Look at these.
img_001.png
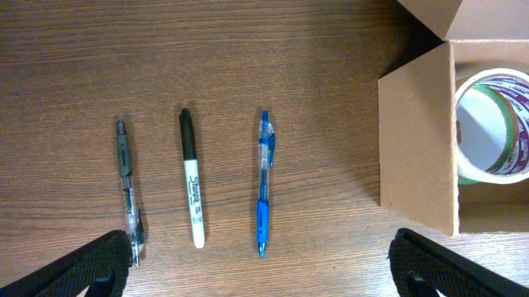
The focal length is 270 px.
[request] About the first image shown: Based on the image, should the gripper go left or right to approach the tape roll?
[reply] right
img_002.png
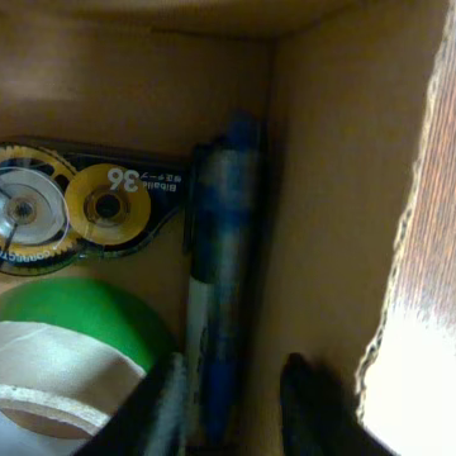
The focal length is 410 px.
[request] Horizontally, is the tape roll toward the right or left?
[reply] left
